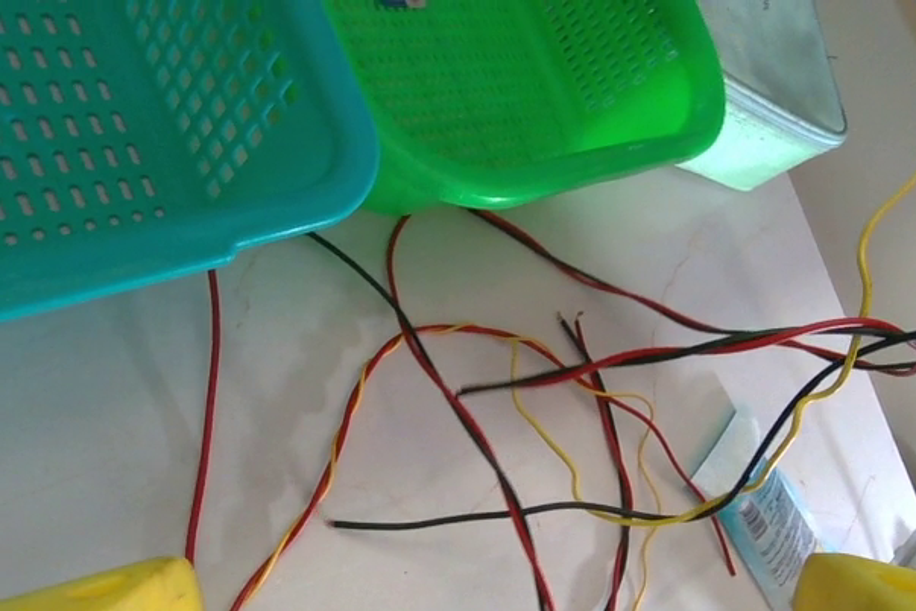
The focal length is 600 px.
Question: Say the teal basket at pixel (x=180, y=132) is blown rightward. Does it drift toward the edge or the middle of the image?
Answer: The middle

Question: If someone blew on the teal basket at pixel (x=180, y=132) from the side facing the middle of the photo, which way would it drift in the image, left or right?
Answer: Left

